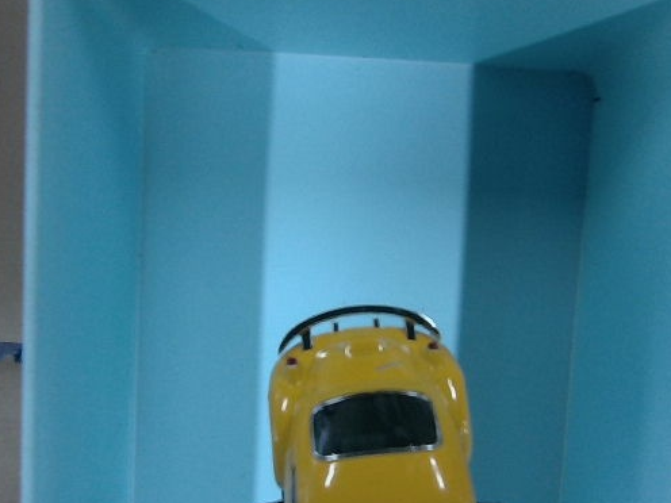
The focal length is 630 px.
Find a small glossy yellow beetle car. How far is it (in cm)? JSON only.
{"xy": [367, 399], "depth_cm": 14.1}
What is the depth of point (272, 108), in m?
0.300
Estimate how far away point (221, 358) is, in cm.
30.7
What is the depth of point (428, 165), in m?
0.307
